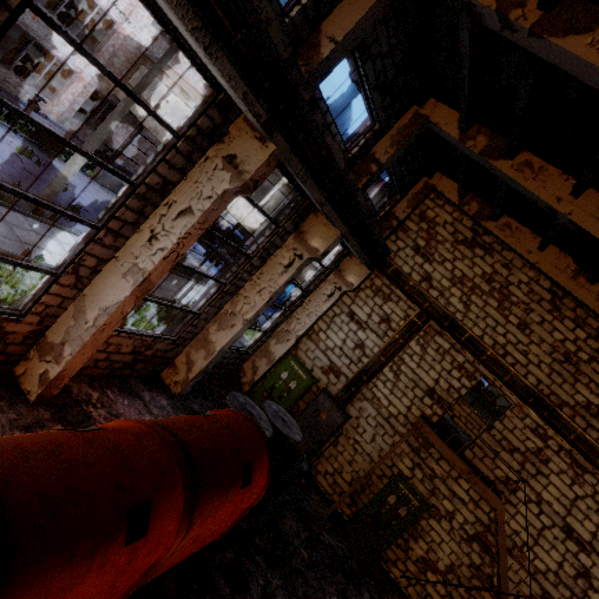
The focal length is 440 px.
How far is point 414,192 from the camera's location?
15518mm

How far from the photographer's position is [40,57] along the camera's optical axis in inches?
1117

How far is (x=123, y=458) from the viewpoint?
557 centimetres

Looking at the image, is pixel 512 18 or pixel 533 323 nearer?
pixel 512 18

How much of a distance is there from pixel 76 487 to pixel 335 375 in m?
11.6

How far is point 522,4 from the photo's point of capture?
253 inches

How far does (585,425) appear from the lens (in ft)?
42.6

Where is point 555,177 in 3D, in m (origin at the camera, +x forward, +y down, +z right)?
(10.06, -2.78, 5.86)

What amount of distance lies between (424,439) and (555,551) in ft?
15.0

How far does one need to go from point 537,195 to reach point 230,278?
7.66 m

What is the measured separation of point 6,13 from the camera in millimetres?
4585

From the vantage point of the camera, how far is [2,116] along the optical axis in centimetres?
2149

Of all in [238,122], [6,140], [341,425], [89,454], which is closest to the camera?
[89,454]

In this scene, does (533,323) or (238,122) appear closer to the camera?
(238,122)

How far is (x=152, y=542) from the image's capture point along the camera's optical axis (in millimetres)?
5707

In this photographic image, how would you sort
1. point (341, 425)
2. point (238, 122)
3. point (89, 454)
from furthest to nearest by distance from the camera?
point (341, 425) > point (238, 122) > point (89, 454)

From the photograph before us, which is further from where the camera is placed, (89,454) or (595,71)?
(595,71)

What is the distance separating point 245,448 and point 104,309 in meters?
3.63

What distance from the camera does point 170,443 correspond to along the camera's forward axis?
649 cm

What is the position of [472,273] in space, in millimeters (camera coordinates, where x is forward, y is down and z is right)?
(14783, -876, 5800)

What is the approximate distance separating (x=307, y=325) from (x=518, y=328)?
22.7 feet

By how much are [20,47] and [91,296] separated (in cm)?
2848

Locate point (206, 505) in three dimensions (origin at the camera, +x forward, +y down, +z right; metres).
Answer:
(6.85, 3.18, -1.42)
